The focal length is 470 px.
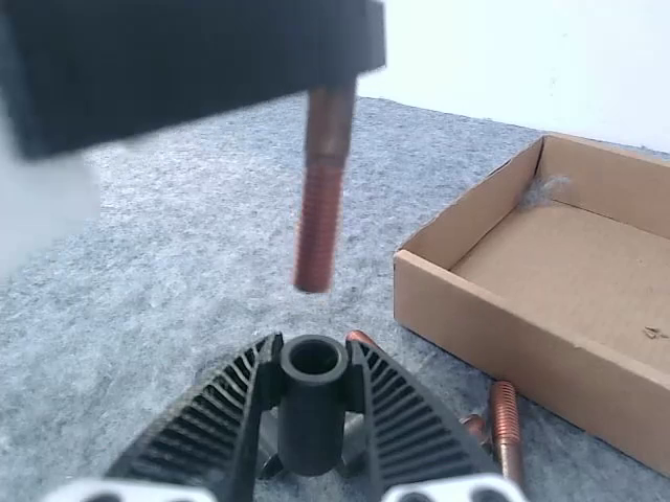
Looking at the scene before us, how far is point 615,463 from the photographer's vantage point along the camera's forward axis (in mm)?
160

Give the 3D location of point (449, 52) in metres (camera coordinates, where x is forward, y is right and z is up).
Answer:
(0.382, 0.095, 0.157)

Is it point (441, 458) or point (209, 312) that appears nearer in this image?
point (441, 458)

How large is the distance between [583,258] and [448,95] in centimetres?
20.4

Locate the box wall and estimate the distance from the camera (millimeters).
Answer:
(504,314), 170 millimeters

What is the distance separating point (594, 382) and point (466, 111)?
28.3 cm

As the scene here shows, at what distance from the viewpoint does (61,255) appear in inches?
10.71

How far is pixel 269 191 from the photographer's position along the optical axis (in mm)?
313

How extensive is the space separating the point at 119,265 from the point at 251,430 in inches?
7.59

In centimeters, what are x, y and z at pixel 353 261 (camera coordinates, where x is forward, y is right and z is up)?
(25.2, 1.2, -0.8)

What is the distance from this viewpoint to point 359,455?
0.15m

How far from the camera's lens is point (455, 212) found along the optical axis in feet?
0.74

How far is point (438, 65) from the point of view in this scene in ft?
1.28

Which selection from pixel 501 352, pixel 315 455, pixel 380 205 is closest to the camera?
pixel 315 455

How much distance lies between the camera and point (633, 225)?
0.26m

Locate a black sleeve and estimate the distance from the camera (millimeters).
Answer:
(314,402), 117 millimeters

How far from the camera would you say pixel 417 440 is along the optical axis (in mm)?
91

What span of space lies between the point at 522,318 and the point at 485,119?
0.26m

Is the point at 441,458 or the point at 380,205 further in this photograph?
the point at 380,205
